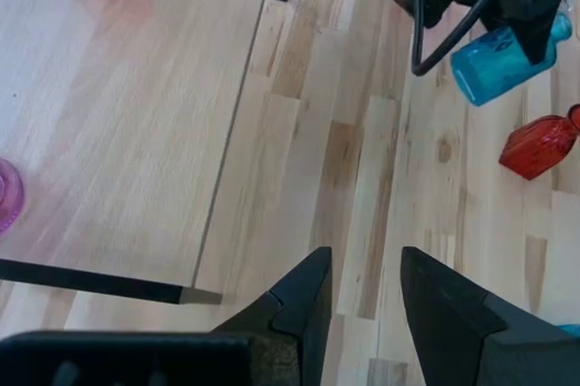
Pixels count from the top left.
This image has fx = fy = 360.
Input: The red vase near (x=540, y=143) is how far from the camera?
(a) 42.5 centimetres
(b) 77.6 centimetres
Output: (a) 42.5 centimetres
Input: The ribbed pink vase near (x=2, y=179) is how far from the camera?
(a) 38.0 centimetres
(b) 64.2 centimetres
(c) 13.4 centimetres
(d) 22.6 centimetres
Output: (d) 22.6 centimetres
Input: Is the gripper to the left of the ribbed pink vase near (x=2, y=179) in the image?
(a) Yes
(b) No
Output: (b) No
